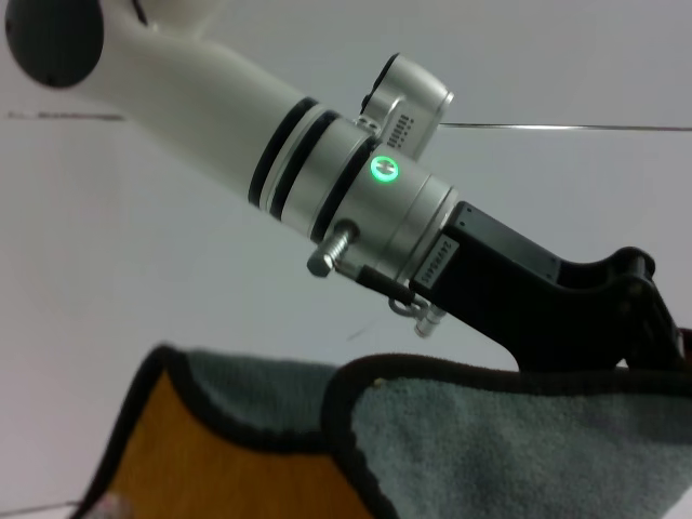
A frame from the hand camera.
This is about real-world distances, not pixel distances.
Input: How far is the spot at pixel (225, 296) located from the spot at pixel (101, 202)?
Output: The distance is about 15.4 cm.
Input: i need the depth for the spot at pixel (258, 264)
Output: It's roughly 68.3 cm from the lens.
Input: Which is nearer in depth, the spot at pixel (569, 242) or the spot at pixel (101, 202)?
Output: That would be the spot at pixel (101, 202).
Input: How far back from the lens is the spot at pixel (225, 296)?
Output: It's 68.8 cm away.
